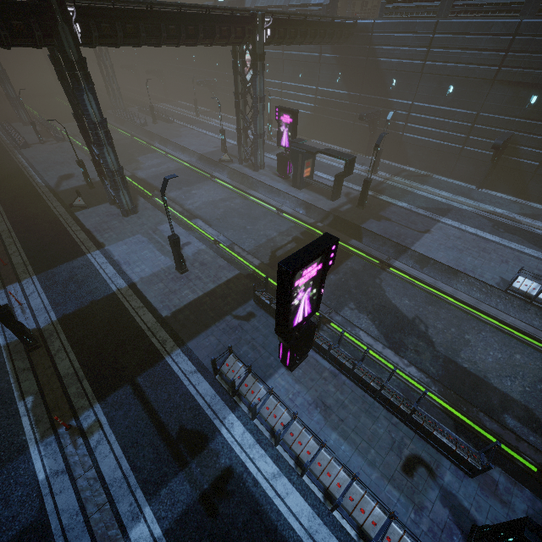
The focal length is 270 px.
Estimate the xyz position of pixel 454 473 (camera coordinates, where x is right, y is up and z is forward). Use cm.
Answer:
(610, -675, 902)

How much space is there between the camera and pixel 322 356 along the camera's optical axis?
12.2 meters

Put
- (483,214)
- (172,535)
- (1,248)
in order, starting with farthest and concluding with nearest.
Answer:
(483,214) → (1,248) → (172,535)

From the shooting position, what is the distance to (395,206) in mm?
23047

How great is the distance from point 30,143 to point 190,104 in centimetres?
2922

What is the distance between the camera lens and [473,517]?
8.21 meters

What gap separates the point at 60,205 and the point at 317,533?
26.8 meters

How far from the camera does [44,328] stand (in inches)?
517

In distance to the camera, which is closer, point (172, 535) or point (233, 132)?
point (172, 535)

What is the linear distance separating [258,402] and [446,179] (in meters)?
29.0

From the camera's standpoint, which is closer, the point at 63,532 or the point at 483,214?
the point at 63,532

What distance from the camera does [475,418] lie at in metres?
10.7

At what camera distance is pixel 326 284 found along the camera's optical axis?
56.8 feet

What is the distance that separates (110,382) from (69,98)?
17.9m

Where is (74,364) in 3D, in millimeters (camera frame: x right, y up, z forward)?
(-8472, -4044, 11711)

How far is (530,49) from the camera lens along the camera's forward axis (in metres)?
20.1

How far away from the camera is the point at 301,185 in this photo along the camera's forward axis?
81.4 feet

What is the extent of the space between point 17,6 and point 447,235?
27.2m

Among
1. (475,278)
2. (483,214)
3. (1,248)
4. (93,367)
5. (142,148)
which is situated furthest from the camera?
(142,148)

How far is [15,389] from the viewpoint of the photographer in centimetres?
1085

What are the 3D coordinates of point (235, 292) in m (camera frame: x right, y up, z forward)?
(-2.01, -1.20, 15.11)

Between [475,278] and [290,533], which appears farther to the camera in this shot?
[475,278]

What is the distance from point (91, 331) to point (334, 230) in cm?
1661
